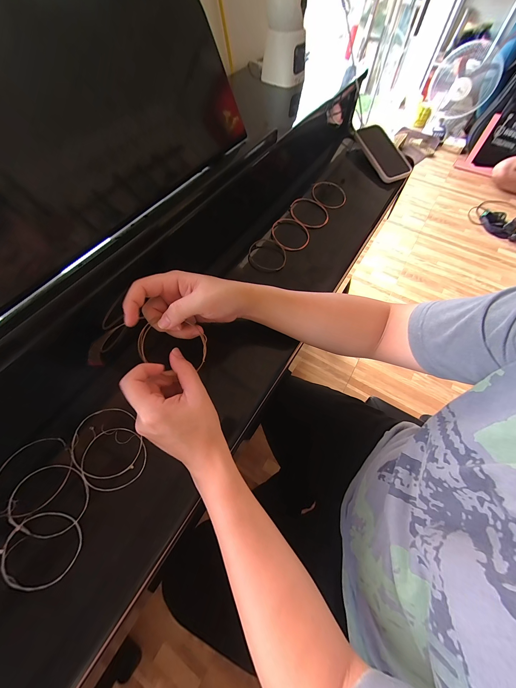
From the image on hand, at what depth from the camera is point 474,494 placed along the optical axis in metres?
0.216

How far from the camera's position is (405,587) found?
0.812 ft

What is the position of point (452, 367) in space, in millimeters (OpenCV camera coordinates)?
(220, 27, 280)

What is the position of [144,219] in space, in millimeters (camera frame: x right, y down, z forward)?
(-136, -149, 297)

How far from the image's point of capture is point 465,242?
1.495 m

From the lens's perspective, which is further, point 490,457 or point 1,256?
point 1,256

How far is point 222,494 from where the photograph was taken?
0.245 metres

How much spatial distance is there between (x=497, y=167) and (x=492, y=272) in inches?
32.73

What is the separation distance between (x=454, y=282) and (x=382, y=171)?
118.9 centimetres

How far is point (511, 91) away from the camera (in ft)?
5.227

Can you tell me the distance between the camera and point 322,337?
1.122 feet

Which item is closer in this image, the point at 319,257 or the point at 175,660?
the point at 319,257

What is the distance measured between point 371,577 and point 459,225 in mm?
1974

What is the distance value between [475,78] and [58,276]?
250.9 centimetres

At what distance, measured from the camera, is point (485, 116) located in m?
1.710

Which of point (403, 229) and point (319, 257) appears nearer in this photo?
point (319, 257)

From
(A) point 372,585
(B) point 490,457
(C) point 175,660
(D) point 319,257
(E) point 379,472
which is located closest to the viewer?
(B) point 490,457

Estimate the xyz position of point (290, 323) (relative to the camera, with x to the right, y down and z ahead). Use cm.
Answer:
(4.2, -2.7, 32.8)

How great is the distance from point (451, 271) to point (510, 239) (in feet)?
1.652

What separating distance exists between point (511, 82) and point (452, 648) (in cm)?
278.6

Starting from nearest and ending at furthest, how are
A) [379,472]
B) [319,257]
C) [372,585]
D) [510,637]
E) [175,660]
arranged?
1. [510,637]
2. [372,585]
3. [379,472]
4. [319,257]
5. [175,660]

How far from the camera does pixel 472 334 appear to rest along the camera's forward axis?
0.254 metres

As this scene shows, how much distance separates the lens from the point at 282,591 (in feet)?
0.726
